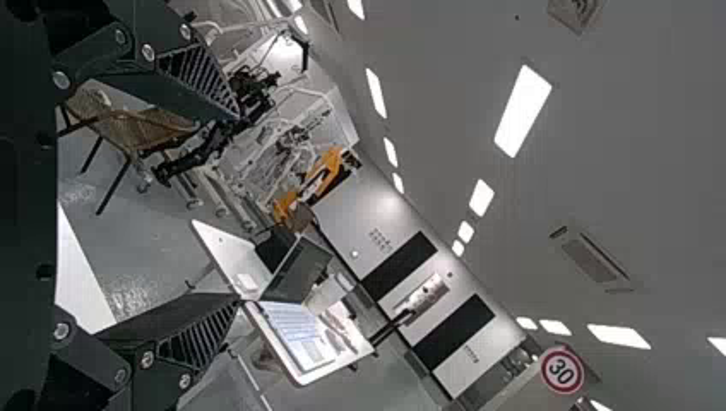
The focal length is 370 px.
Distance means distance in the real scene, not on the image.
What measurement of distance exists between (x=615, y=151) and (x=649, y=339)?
274.8cm

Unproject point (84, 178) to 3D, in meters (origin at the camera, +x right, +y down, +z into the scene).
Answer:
(-1.689, -0.148, 2.191)

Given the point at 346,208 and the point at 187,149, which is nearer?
the point at 187,149

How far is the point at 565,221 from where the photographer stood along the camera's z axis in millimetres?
3772

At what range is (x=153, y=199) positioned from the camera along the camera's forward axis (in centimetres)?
280.1

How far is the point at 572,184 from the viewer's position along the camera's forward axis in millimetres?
3210

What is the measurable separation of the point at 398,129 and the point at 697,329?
4577 millimetres

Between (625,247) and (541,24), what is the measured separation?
2084 mm

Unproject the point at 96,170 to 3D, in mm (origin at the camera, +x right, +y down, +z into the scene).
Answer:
(-1765, -217, 2391)

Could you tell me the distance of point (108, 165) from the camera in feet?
8.440

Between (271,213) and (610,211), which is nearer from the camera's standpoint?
(610,211)

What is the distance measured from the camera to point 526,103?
2833 millimetres

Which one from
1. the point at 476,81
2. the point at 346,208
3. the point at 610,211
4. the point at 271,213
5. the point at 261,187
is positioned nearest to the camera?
the point at 610,211

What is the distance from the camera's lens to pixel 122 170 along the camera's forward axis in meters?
1.941

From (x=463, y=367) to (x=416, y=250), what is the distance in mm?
3046

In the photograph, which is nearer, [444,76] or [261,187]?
[444,76]

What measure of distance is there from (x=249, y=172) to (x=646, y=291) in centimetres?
472.7

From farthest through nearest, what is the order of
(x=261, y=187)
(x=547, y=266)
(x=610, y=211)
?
(x=261, y=187) > (x=547, y=266) > (x=610, y=211)

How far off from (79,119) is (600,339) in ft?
20.704

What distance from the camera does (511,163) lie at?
3.911 m

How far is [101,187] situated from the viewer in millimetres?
2300

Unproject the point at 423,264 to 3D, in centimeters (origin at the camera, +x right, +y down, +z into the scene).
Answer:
(133.9, 148.6, 908.7)

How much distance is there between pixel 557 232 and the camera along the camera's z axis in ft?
13.073
